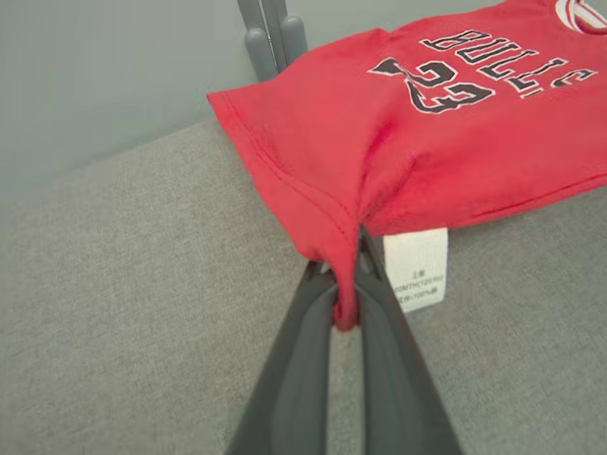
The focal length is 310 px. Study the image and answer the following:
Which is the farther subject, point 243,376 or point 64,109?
point 64,109

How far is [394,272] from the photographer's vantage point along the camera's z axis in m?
0.12

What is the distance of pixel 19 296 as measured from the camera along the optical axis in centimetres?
23.7

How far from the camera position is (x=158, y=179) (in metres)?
0.27

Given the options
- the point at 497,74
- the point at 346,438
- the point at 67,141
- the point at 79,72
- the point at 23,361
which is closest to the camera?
the point at 346,438

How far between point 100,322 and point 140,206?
0.09 m

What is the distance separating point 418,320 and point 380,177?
3.75 inches

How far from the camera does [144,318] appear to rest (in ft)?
0.71

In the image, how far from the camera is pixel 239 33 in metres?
0.52

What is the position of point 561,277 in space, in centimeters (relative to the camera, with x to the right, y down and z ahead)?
(17.5, 3.5, 19.2)

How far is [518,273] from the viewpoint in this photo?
197mm

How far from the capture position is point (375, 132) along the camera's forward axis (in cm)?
20.9

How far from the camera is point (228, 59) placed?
54.7cm

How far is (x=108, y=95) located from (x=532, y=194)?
605 mm

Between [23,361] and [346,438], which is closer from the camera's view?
[346,438]

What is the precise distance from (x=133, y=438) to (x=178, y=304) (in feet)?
0.26

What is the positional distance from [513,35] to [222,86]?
47.6 cm

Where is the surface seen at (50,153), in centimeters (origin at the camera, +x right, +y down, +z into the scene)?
(-44.1, -13.0, 56.8)

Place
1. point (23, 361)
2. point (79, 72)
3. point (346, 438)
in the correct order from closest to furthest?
point (346, 438) < point (23, 361) < point (79, 72)

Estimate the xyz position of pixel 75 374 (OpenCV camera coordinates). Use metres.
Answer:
(-0.145, 0.094, 0.209)

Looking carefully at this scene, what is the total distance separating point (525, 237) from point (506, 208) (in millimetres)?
27

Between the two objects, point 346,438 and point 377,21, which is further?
point 377,21

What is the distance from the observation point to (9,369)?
0.711 feet
